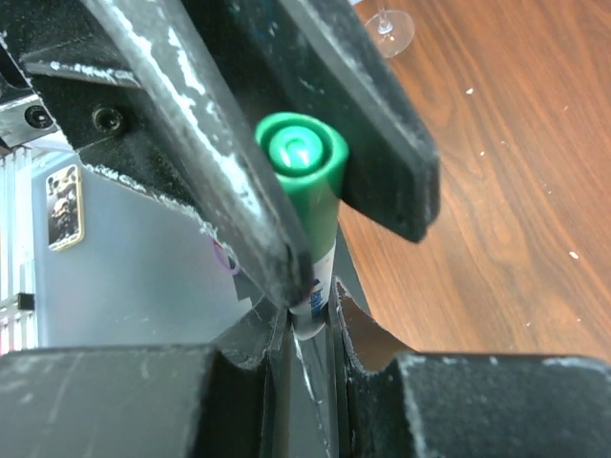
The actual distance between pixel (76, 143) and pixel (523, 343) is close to 43.0 cm.
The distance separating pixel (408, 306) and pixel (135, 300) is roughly 40.3 cm.
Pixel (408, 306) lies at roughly 43.9 cm from the camera.
